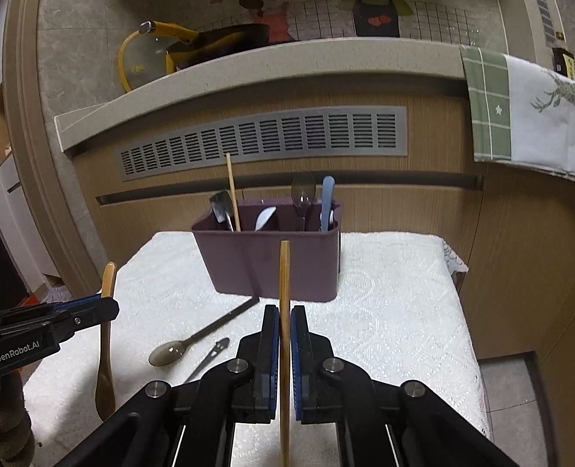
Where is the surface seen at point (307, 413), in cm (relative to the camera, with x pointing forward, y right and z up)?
(5.9, 0.5, -4.8)

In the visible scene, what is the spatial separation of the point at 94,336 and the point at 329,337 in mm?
343

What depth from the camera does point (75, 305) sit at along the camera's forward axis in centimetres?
13.9

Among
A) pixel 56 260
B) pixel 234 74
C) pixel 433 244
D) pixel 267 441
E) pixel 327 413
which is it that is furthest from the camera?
pixel 56 260

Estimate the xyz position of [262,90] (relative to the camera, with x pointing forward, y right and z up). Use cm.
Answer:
(38.1, -3.9, 23.0)

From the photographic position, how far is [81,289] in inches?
23.03

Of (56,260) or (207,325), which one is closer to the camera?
(207,325)

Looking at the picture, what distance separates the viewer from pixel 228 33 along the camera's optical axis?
1.673 ft

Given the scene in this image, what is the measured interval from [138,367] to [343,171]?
1.366 feet

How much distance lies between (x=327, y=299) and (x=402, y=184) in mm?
236

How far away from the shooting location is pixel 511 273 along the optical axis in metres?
0.418

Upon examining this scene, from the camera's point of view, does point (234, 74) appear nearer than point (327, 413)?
No

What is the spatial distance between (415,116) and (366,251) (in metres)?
0.231

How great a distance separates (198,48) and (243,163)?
39.0 cm

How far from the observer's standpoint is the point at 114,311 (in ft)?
0.544

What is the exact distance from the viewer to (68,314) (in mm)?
124

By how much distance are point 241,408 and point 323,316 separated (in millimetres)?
261

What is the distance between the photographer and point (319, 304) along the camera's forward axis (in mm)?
328

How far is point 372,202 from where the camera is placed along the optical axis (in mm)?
435

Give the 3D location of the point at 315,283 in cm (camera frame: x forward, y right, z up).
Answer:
(31.7, 3.5, -6.1)

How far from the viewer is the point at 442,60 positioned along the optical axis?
0.272 meters

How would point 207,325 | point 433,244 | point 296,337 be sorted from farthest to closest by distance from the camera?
point 433,244 > point 207,325 > point 296,337
